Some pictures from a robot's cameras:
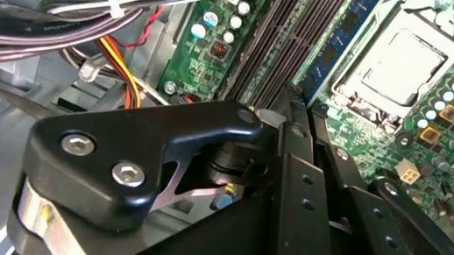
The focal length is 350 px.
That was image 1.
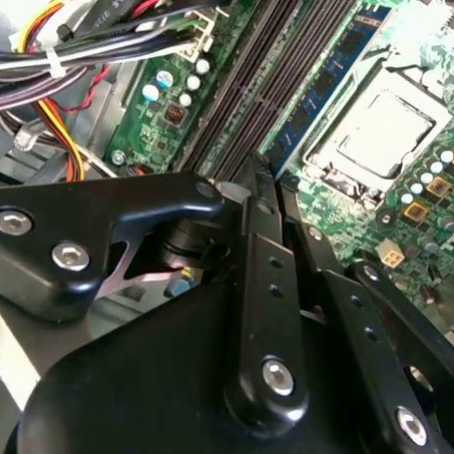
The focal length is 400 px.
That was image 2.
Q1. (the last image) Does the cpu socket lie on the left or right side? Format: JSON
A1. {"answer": "right"}

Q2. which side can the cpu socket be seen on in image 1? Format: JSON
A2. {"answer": "right"}

